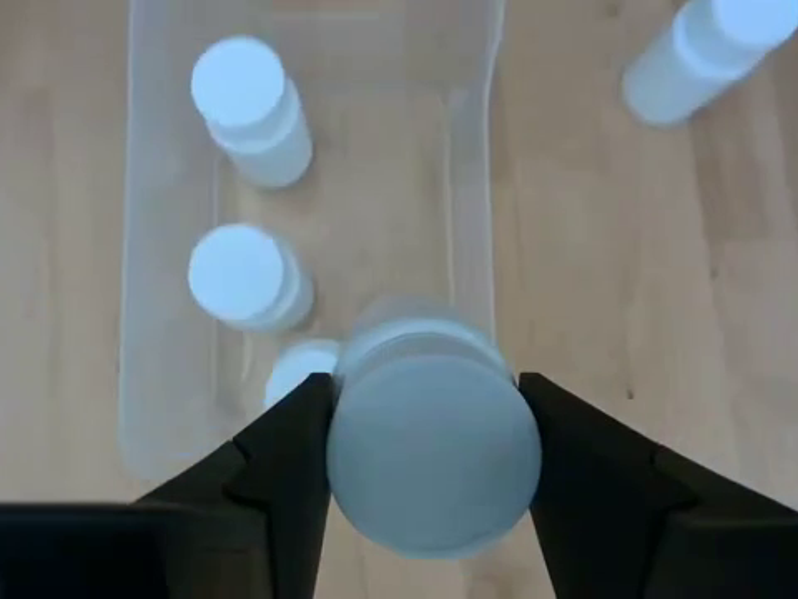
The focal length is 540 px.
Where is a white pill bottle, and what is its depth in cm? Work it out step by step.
Position in the image: (431, 436)
Edge pixels: (330, 486), (517, 388)
Size in the image = sqrt((517 - 330)^2 + (486 - 388)^2) = 211 px
Actual size ≈ 3.7 cm
Distance from the camera = focal length * actual size / size in the image = 540 * 3.7 / 211 = 9.5 cm
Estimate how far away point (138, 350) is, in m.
0.278
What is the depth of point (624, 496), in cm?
6.4
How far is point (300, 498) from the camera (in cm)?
7.6
